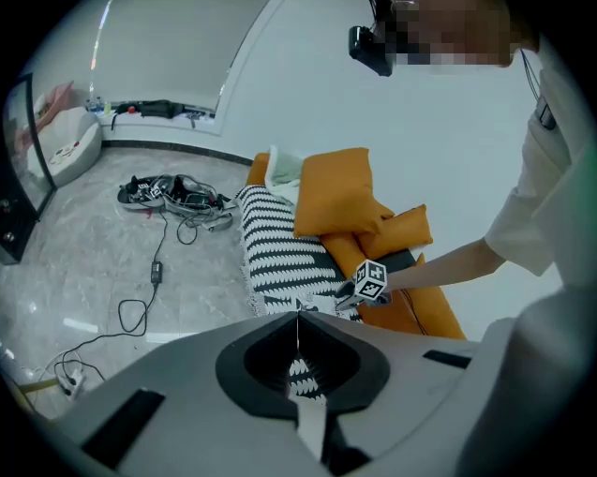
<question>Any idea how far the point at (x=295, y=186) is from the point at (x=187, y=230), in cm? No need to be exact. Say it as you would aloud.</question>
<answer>Seventy-four centimetres</answer>
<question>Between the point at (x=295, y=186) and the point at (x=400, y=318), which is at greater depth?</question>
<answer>The point at (x=295, y=186)</answer>
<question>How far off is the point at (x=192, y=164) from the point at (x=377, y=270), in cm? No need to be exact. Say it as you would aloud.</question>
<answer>One hundred seventy-six centimetres</answer>
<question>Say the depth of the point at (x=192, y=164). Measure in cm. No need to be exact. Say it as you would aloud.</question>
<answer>One hundred sixteen centimetres</answer>
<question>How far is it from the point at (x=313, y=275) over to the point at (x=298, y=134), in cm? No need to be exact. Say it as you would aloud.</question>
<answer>One hundred sixty-one centimetres</answer>
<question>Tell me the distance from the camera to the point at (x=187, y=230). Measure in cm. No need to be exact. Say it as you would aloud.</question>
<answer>Seventy-eight centimetres</answer>
